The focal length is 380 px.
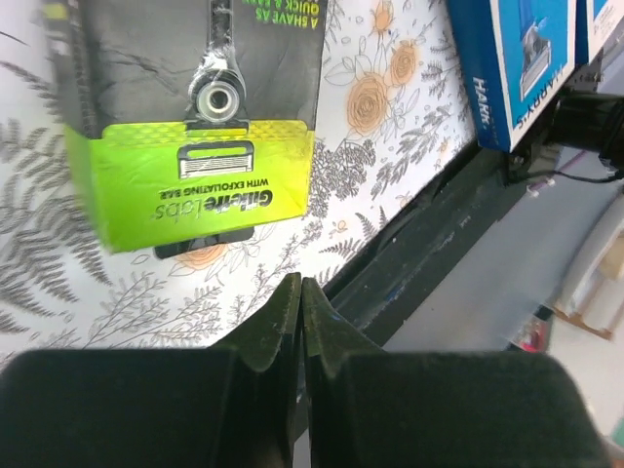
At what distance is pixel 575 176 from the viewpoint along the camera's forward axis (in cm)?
58.2

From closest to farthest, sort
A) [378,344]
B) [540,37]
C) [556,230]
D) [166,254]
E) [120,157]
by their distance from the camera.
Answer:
[120,157] → [166,254] → [540,37] → [378,344] → [556,230]

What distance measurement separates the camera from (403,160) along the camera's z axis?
31.7 cm

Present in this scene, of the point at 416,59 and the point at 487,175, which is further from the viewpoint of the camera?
the point at 487,175

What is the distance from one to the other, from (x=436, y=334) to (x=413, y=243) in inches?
7.21

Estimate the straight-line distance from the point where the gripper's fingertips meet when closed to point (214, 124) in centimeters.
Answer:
7.1

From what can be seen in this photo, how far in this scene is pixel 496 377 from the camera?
0.105 ft

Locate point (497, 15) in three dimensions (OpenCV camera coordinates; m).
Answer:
(0.135, -0.155, 0.263)

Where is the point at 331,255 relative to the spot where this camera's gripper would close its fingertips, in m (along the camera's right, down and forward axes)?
(0.024, -0.003, 0.159)

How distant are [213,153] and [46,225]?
0.298 feet

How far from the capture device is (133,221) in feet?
0.482

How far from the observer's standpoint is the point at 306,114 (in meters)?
0.176

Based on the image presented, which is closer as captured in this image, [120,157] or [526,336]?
[120,157]

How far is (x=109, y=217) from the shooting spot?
14.1 centimetres

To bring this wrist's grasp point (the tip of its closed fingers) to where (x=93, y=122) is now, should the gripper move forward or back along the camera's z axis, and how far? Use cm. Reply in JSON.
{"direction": "back", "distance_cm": 2.5}

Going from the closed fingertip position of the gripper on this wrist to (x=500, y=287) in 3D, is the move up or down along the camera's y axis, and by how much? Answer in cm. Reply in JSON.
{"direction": "down", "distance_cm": 5.7}

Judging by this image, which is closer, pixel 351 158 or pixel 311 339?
pixel 311 339

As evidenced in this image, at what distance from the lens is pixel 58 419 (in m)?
0.030

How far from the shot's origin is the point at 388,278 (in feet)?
1.226

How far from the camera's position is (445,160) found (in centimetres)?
35.4

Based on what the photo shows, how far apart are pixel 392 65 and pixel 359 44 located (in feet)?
0.120

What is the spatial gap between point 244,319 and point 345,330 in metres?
0.197

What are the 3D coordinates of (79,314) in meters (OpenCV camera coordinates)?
(-0.120, 0.041, 0.202)

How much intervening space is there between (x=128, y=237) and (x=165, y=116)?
4.9 centimetres

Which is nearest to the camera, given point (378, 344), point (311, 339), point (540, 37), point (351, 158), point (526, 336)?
point (311, 339)

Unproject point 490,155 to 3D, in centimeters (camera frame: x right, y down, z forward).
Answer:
(19.9, -8.7, 40.4)

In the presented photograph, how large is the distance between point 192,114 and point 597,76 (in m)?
0.540
